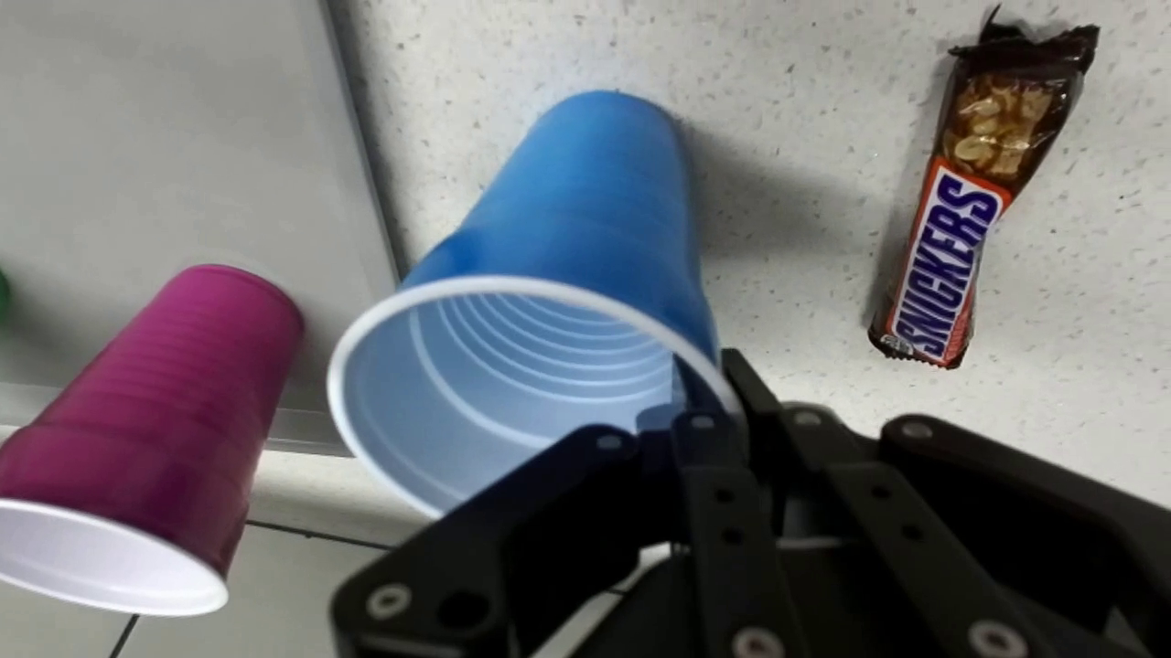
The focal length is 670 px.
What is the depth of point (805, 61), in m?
0.199
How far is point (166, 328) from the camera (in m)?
0.253
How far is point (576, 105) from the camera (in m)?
0.206
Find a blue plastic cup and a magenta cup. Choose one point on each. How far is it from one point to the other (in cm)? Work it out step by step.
Blue plastic cup: at (518, 348), depth: about 21.0 cm
Magenta cup: at (128, 467), depth: about 20.9 cm
Offset in the image plane: about 12.7 cm
Depth offset = 21.0 - 20.9 = 0.1 cm
Total distance = sqrt(offset in the image plane^2 + depth offset^2) = sqrt(12.7^2 + 0.1^2) = 12.7 cm
